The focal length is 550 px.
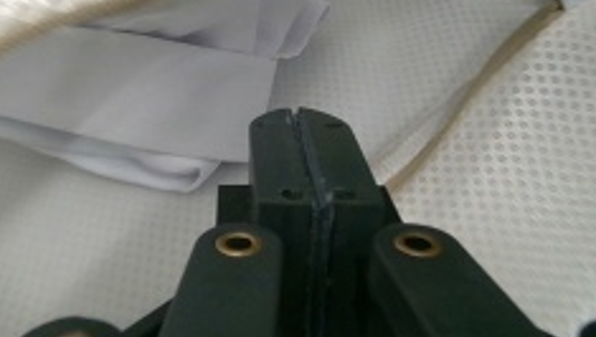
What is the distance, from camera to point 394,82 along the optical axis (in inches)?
8.32

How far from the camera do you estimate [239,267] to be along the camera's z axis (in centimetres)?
5.9

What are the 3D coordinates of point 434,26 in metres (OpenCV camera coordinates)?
(0.054, -0.057, 0.224)

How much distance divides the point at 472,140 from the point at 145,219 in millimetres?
113

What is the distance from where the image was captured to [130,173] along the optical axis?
0.617 feet

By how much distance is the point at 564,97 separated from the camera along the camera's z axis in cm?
19.3

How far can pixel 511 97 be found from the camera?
19.6 cm

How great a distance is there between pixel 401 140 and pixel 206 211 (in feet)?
0.24

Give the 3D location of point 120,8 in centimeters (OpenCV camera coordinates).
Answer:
(-3.2, -2.9, 9.6)

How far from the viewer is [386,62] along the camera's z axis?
0.22 meters

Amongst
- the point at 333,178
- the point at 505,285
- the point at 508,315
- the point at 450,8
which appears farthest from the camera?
the point at 450,8

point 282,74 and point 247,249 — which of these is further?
point 282,74

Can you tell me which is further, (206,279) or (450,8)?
(450,8)

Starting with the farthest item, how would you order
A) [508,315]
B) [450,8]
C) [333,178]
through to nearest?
[450,8]
[333,178]
[508,315]

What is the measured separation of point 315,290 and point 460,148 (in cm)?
13.1

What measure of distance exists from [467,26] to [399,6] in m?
0.03

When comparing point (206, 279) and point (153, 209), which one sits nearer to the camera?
point (206, 279)

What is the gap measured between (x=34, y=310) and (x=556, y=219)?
0.16m

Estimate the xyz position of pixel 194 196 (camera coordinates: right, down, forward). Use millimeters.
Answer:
(-36, 9, 187)

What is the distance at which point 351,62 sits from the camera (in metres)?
0.22

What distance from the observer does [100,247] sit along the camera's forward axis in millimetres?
179

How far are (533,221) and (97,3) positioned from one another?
14.2 centimetres

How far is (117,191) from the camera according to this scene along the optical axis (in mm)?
189
